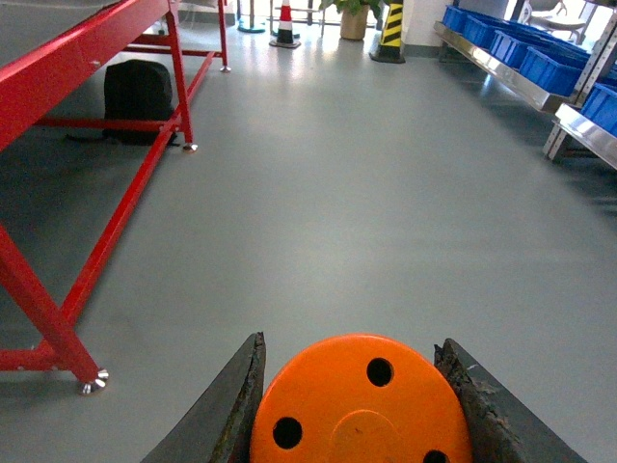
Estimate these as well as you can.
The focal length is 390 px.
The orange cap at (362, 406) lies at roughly 7.6cm from the camera.
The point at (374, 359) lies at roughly 8.0cm from the camera.
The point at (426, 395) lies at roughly 7.8cm from the camera.
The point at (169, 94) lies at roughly 208.2cm from the camera.
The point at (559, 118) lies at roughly 210.8cm from the camera.
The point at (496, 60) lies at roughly 271.0cm from the camera.
